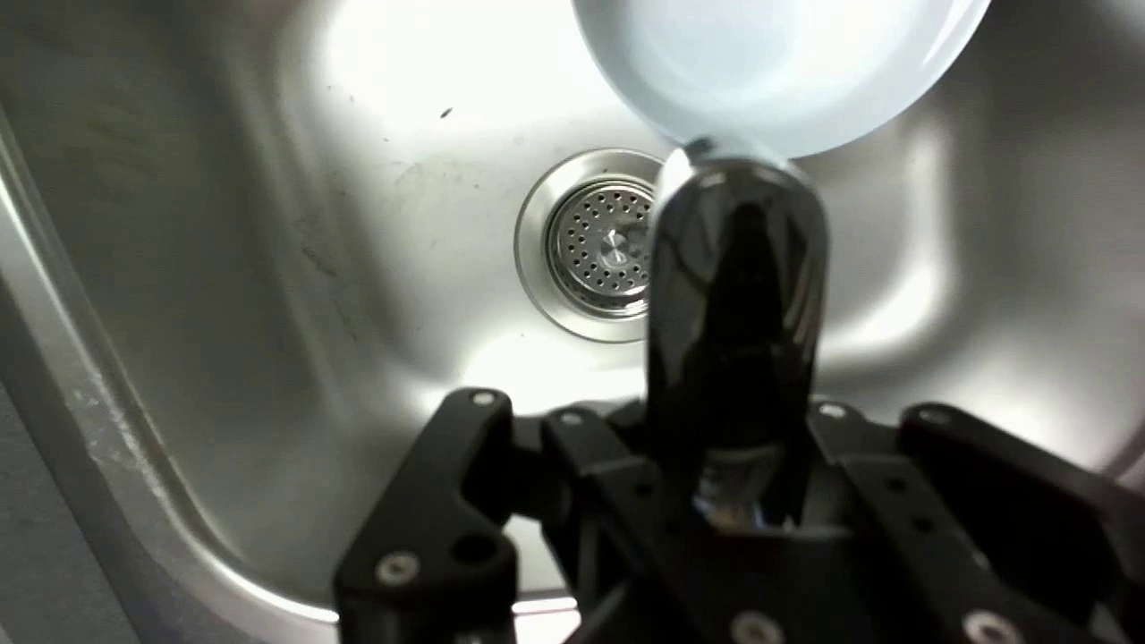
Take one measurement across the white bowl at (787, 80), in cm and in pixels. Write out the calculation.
Physical size ~ 14.2 cm
Edge pixels: (606, 79), (938, 79)
Apparent size = 938 - 606 = 332 px
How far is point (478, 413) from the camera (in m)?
0.122
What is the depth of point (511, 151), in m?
0.373
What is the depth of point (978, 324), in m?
0.339
